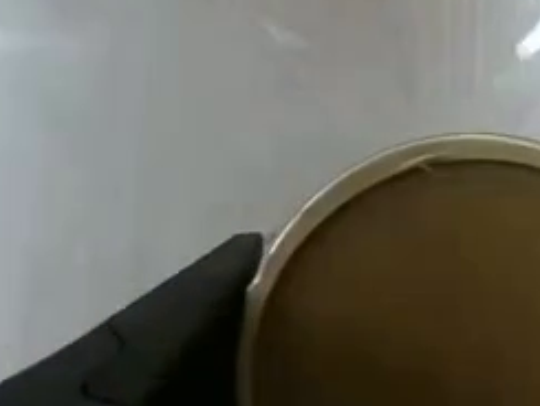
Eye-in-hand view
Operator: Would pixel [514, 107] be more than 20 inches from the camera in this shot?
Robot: Nope
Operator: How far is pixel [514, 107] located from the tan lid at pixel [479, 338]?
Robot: Looks like 5.1 inches.
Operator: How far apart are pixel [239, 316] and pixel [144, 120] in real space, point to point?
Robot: Straight line: 5.6 inches.
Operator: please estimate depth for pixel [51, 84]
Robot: That's 9.1 inches.
